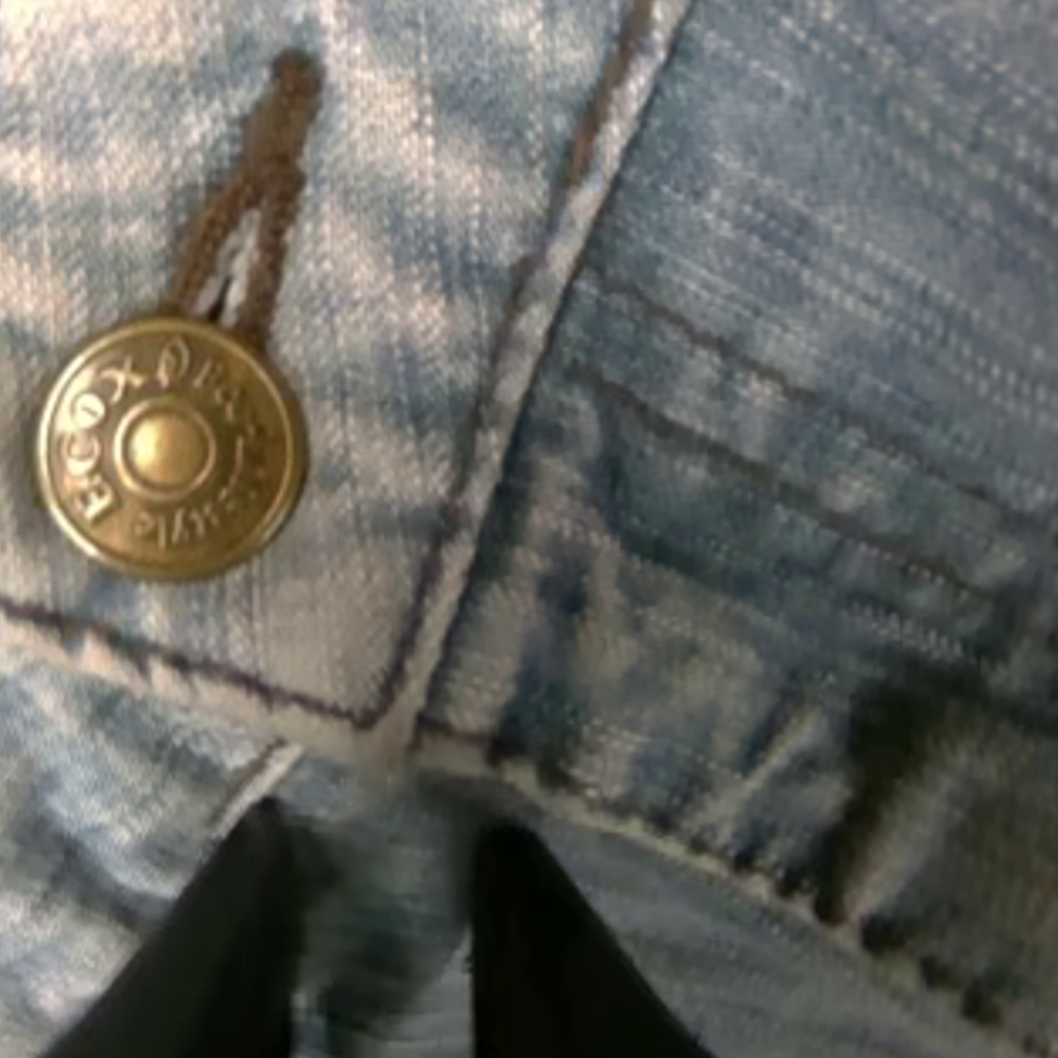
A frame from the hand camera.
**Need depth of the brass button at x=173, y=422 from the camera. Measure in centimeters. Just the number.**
8.7

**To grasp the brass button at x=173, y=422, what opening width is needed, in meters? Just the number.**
0.021

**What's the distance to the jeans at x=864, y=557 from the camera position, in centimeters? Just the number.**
9.3

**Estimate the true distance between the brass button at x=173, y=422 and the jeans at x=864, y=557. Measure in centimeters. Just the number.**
5.9

